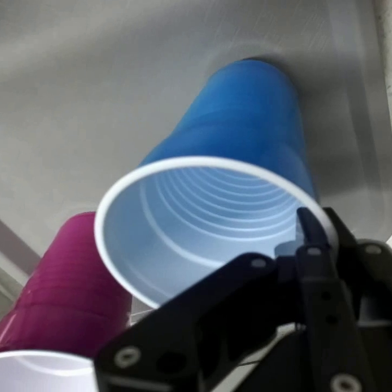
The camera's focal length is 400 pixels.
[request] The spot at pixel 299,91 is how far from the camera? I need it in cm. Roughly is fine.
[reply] Approx. 24 cm
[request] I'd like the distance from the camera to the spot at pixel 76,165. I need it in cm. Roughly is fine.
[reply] Approx. 28 cm
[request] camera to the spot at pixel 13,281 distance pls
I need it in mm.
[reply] Approx. 368 mm
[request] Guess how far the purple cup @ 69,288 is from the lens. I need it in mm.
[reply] Approx. 247 mm
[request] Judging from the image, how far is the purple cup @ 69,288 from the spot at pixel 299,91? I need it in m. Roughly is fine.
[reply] Approx. 0.18 m
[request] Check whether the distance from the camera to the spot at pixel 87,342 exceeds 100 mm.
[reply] Yep
